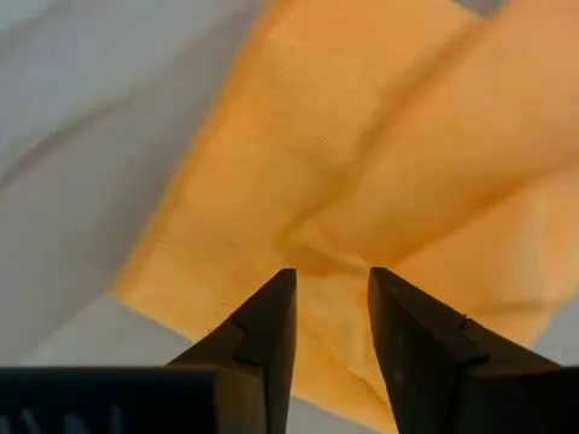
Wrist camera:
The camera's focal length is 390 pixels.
Prompt: Say whether the point at 467,66 is located less than 0.066 m from the camera that shot this. Return a boolean.
Response: False

Prompt: Give me the depth of the point at 244,279. I need it in metres.
Response: The point at 244,279 sits 0.145 m from the camera.

Prompt: How far off is the ridge at pixel 328,261 from whoever took this picture? I need it in metres.
Response: The distance from the camera to the ridge at pixel 328,261 is 0.149 m.

Prompt: Are the camera and the point at 95,91 more than 0.2 m apart? Return a boolean.
Response: False

Prompt: How far away from the viewer does the point at 308,281 sit? I need it in metres.
Response: The image puts the point at 308,281 at a depth of 0.147 m.

Prompt: How far away from the viewer does the point at 425,115 sit? I need it in metres.
Response: From the viewpoint of this photo, the point at 425,115 is 0.154 m away.

